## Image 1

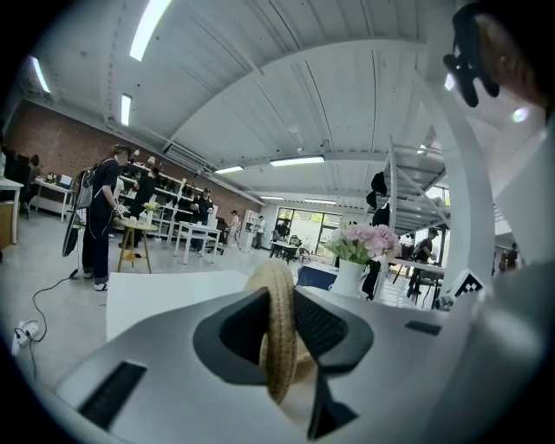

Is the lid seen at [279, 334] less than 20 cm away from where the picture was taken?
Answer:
Yep.
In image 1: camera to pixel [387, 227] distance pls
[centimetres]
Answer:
27.1 cm.
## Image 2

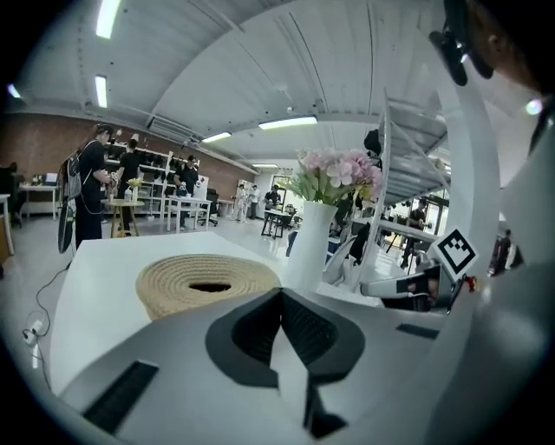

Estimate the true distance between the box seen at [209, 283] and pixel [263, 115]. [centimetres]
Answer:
334.3 cm.
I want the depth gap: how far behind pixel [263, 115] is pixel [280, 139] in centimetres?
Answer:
99.5 cm.
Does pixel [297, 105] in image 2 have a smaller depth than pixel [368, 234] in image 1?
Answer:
Nope.
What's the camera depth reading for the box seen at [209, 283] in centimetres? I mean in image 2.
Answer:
17.6 cm.
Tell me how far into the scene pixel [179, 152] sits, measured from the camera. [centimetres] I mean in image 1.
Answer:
309.7 cm.
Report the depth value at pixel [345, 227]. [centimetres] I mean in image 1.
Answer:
32.5 cm.
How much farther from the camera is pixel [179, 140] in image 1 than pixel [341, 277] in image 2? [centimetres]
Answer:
153.4 cm.
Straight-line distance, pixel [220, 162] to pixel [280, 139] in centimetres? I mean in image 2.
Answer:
254.3 cm.
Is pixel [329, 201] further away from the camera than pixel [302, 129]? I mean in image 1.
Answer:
Yep.
